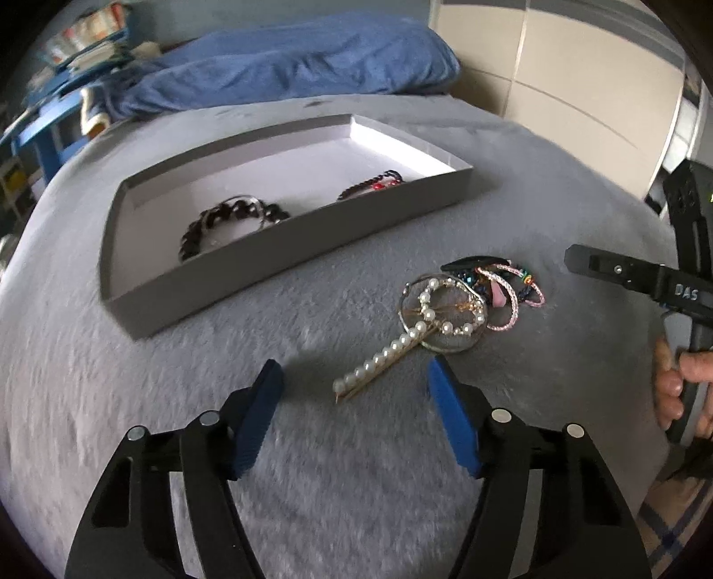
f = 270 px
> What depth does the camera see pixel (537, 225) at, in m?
It's roughly 0.228 m from the lens.
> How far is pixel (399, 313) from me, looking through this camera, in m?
0.143 m or so.
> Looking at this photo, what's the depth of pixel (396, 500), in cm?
8.4 cm.
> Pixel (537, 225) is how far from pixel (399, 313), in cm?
Approximately 19.8 cm.
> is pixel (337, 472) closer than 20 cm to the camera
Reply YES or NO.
YES
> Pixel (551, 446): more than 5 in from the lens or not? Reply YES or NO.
NO
